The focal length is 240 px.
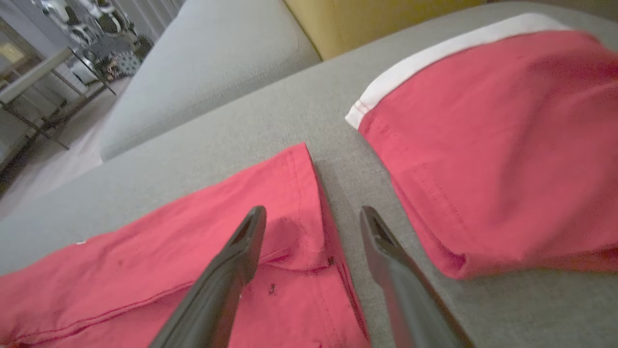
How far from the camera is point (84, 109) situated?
2.129 metres

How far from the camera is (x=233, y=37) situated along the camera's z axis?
22.76 inches

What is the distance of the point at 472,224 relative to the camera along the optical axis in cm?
10.5

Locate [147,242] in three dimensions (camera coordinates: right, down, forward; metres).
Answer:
(-0.126, 0.038, 0.182)

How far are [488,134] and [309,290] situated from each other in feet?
0.412

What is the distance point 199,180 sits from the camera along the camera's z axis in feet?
0.773

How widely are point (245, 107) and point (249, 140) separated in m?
0.089

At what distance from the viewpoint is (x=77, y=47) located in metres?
2.323

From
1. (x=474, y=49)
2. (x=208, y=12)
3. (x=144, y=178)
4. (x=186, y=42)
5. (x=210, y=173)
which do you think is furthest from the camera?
(x=208, y=12)

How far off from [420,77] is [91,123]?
2.497 meters

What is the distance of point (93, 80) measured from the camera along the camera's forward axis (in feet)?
8.652

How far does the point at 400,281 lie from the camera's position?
72 mm

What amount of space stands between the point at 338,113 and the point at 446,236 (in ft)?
0.526

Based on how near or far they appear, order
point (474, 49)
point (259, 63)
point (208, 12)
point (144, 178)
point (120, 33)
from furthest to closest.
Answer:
point (120, 33) → point (208, 12) → point (259, 63) → point (144, 178) → point (474, 49)

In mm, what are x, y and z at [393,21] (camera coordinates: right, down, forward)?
(142, -292, 397)

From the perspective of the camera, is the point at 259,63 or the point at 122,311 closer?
the point at 122,311

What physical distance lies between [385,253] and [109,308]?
0.643ft

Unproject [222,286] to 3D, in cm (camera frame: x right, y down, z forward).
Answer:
(-2.6, 2.8, 7.0)

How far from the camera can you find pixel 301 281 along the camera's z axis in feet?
0.460

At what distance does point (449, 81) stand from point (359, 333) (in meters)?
0.152

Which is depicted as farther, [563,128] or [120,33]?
[120,33]

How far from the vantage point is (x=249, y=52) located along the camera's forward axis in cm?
50.2

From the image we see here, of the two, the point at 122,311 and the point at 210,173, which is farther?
the point at 210,173
